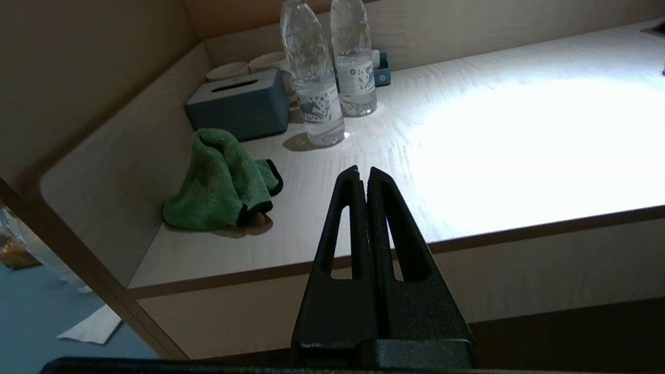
What depth does the camera see point (119, 246) at? [cm] Reply in plain English. Approximately 38.0 cm.
What depth does the camera see point (228, 76) at? [cm] Reply in plain English. Approximately 66.9 cm.
What depth does the camera see point (580, 35) at? [cm] Reply in plain English. Approximately 73.3 cm.
What depth does the camera see point (275, 312) at? [cm] Reply in plain English. Approximately 41.3 cm.
What depth does the camera see point (107, 24) at? [cm] Reply in plain English. Approximately 44.1 cm.
What depth does the camera see point (556, 155) at? [cm] Reply in plain English. Approximately 42.8 cm.
